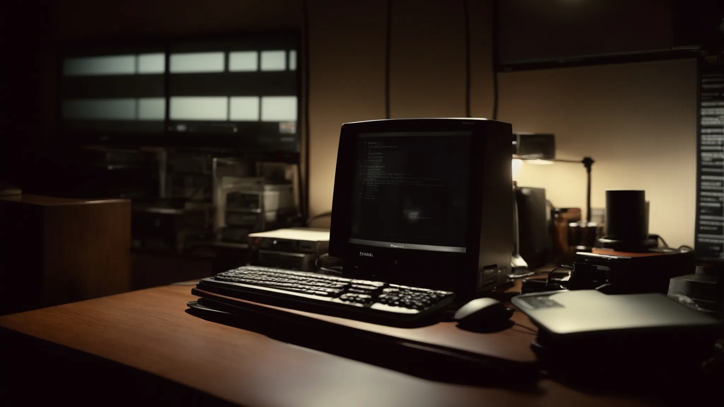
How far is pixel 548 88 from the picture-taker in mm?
1853

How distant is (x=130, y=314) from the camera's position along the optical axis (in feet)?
4.07

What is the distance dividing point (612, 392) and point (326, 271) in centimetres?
93

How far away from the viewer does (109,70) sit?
277 cm

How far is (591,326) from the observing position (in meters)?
0.85

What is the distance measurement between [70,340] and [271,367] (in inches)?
16.6

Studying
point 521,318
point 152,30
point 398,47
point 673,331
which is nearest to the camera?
point 673,331

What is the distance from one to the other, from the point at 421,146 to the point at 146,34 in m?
2.01

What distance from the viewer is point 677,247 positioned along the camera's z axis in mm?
1668

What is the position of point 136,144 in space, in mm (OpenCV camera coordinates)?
(-1098, -288, 2680)

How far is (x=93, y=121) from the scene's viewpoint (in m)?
2.82

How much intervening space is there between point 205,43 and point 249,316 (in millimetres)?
1686

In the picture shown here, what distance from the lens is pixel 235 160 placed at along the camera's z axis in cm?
231

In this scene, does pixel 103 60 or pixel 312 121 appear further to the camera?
pixel 103 60

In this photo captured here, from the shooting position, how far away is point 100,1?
2.92 meters

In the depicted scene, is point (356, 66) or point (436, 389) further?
point (356, 66)

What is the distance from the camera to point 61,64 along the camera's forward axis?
9.57ft

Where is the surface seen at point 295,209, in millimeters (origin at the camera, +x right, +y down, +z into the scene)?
(-276, 26, 2285)

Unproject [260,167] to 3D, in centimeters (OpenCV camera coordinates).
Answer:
(-44, -16, 239)

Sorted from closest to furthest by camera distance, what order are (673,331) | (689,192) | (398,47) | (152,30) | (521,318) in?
(673,331), (521,318), (689,192), (398,47), (152,30)

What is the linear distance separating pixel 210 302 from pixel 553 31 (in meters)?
1.38

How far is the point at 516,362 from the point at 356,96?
1530mm

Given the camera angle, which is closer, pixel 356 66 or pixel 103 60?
pixel 356 66
